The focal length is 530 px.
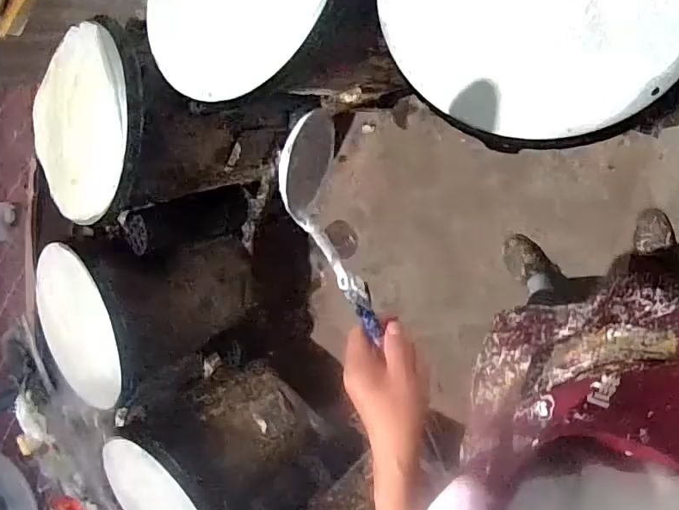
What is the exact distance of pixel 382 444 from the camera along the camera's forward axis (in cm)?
42.4

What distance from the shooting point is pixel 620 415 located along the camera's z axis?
30.0 centimetres

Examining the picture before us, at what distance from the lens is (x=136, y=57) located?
86.3 centimetres

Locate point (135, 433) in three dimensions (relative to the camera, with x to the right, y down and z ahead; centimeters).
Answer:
(-56.6, 43.5, 126.5)

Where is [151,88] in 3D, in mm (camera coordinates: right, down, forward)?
(-359, -284, 882)

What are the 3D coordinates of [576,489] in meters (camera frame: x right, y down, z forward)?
(0.126, 0.135, 0.258)

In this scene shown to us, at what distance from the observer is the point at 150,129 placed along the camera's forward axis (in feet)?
2.977

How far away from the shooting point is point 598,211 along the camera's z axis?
1.207 meters

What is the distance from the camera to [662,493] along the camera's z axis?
0.211 metres

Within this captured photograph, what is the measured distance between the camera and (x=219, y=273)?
1.314m

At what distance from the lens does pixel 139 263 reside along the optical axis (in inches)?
45.27

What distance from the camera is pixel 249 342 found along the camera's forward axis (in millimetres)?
1621
